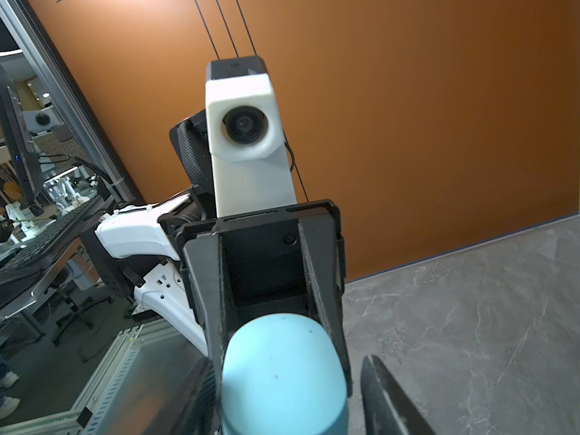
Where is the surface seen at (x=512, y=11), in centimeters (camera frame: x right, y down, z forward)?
(41.1, -35.7, 52.6)

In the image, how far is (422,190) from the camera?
678 millimetres

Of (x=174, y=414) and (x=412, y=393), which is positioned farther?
(x=412, y=393)

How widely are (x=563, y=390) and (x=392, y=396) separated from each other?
0.52 m

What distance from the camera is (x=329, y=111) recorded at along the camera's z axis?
0.61 meters

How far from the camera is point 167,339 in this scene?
803 millimetres

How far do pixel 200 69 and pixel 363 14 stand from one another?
330 millimetres

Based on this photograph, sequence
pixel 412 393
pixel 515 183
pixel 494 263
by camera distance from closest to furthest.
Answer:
1. pixel 412 393
2. pixel 494 263
3. pixel 515 183

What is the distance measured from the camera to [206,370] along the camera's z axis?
0.09 m

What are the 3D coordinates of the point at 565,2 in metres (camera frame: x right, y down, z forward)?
(0.503, -0.368, 0.520)

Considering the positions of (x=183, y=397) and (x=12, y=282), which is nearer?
(x=183, y=397)

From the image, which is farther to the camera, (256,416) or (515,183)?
(515,183)

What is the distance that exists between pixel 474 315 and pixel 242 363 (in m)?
0.59

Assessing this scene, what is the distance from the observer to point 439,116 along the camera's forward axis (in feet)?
1.99

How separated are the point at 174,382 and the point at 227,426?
27.69 inches

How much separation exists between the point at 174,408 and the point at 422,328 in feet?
1.91

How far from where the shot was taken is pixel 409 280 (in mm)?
669

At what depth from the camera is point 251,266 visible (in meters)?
0.17

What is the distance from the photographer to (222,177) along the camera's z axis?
16.2 centimetres

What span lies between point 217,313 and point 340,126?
561 mm

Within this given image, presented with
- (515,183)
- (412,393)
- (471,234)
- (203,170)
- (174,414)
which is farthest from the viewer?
(471,234)

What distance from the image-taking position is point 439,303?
59.3 centimetres

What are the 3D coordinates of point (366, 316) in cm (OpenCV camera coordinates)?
(16.3, 19.5, 63.4)
